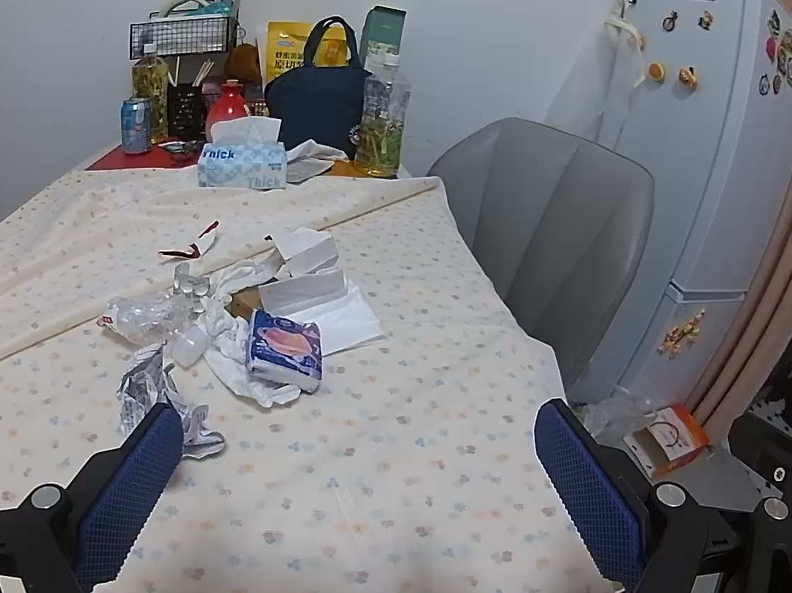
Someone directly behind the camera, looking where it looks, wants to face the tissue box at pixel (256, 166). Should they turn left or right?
left
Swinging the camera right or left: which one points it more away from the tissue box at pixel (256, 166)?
right
